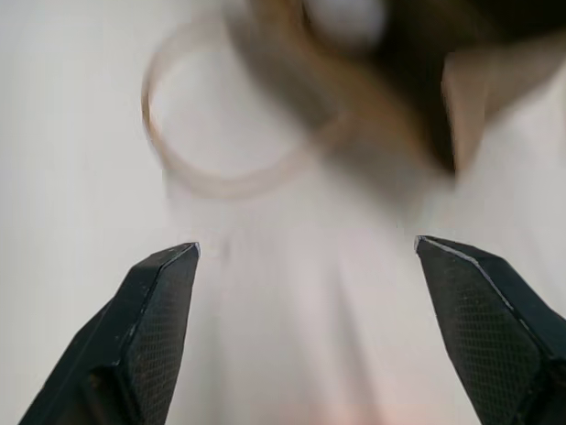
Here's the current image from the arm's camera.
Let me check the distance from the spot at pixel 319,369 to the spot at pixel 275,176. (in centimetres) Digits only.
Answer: 11.1
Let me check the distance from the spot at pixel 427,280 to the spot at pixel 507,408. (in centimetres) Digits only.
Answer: 3.8
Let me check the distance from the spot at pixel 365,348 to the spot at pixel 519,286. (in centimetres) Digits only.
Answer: 13.5
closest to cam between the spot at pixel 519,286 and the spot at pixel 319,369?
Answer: spot at pixel 519,286
